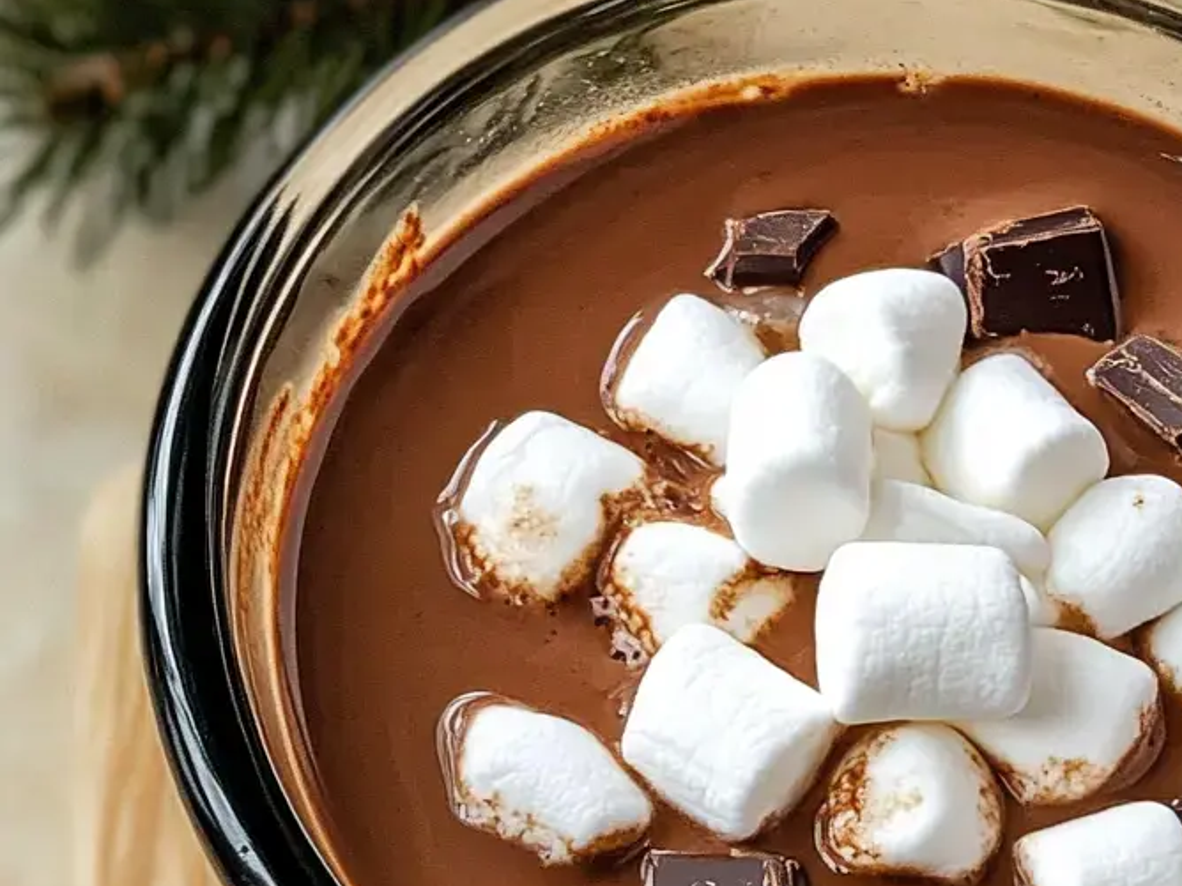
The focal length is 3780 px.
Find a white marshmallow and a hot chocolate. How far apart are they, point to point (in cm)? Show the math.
White marshmallow: at (797, 462), depth ~ 22.8 cm
Hot chocolate: at (820, 656), depth ~ 23.0 cm
Difference across the image ~ 1.2 cm
Depth difference = 23.0 - 22.8 = 0.2 cm
Total distance = sqrt(difference across the image**2 + depth difference**2) = sqrt(1.2**2 + 0.2**2) = 1.2 cm
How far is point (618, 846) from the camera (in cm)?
23.0
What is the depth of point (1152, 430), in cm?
24.7
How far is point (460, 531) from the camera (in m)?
0.244
